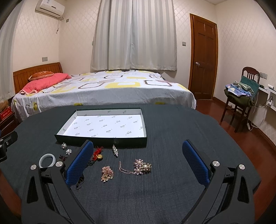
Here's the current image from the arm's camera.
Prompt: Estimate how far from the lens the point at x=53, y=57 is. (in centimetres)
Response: 153.7 centimeters

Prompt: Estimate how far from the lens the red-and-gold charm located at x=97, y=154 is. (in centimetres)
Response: 27.6 centimeters

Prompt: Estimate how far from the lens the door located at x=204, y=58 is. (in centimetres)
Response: 183.1 centimeters

